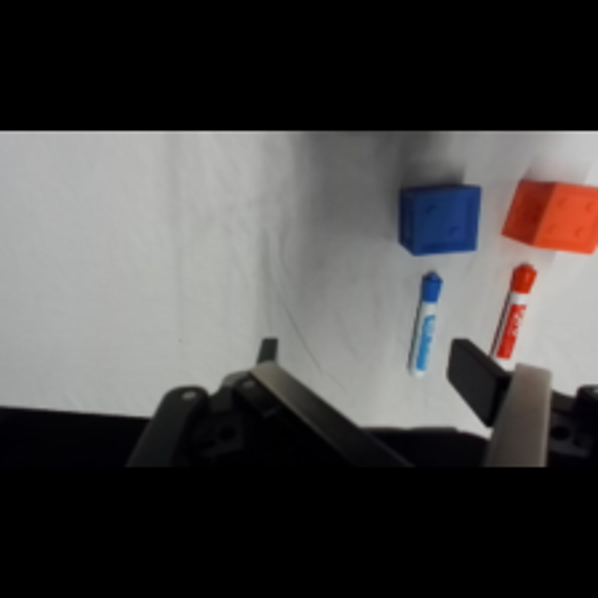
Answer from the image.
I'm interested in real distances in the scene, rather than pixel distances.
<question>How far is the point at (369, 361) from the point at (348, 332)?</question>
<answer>4.9 centimeters</answer>
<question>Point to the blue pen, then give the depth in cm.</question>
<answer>(425, 324), 36.6 centimeters</answer>
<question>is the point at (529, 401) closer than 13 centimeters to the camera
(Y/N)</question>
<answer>Y</answer>
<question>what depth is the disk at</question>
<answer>Not in frame</answer>
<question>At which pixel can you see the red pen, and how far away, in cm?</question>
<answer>(513, 313), 35.6 centimeters</answer>
